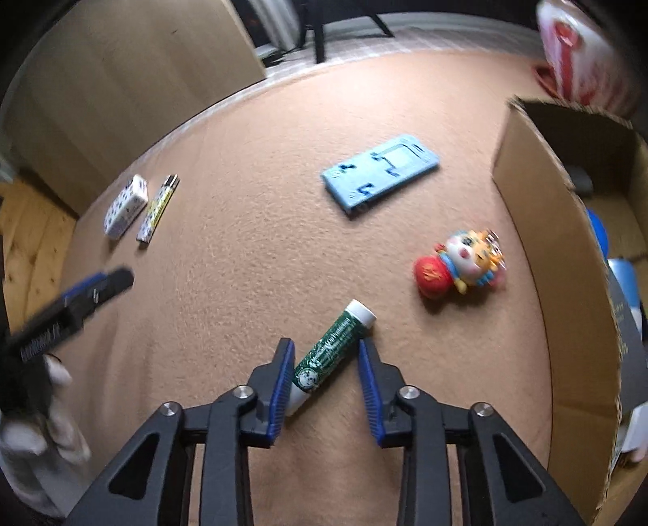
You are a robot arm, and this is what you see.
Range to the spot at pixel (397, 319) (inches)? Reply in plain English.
The distance between the lens and the spot at pixel (397, 319) is 5 in.
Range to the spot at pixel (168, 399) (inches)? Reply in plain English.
The distance between the lens and the spot at pixel (168, 399) is 6 in.
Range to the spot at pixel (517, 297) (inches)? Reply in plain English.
The distance between the lens and the spot at pixel (517, 297) is 4 in.
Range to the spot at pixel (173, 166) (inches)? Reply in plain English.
The distance between the lens and the spot at pixel (173, 166) is 10 in.
